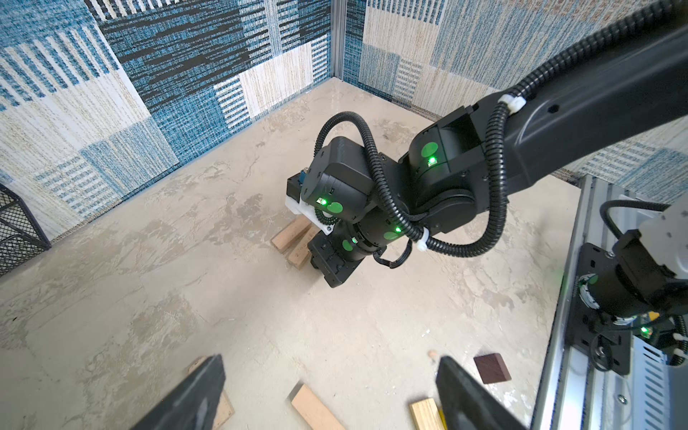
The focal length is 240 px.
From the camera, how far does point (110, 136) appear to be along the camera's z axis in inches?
17.34

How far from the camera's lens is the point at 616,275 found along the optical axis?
0.333 metres

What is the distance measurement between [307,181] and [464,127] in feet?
0.488

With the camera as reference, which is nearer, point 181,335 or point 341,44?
point 181,335

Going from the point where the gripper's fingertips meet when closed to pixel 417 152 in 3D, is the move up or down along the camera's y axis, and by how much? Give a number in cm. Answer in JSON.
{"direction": "up", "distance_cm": 9.8}

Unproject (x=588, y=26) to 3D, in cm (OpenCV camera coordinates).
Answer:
(46.4, -30.2, 43.1)

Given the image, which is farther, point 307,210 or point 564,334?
point 564,334

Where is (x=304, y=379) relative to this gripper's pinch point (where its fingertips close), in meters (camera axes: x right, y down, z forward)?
(-0.033, 0.162, 0.224)

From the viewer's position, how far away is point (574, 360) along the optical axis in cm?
33.8

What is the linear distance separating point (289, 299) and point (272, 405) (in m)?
0.123

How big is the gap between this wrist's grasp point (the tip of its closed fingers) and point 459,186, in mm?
158

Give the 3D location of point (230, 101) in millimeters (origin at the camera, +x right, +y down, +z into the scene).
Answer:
(-245, -243, 592)

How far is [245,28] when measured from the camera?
0.539 metres

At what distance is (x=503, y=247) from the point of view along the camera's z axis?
0.439 meters

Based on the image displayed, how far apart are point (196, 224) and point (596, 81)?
1.719 feet

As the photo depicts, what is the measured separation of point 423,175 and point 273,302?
288 millimetres

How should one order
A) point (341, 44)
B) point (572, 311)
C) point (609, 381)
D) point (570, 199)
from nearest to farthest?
1. point (609, 381)
2. point (572, 311)
3. point (570, 199)
4. point (341, 44)

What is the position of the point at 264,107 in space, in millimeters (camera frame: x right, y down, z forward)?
(-184, -263, 682)

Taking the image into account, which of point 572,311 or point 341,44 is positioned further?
point 341,44

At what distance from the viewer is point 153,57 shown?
17.21 inches

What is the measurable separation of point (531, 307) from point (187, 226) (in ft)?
1.960

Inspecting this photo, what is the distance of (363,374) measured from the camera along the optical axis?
32.3 centimetres

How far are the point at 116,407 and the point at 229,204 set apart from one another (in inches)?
12.11

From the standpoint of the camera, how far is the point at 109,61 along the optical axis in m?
0.394

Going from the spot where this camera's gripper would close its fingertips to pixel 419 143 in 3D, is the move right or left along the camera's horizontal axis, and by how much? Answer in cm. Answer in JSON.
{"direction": "right", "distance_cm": 8.3}

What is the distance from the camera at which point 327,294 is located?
0.383 m

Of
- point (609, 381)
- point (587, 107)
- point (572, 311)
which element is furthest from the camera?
point (572, 311)
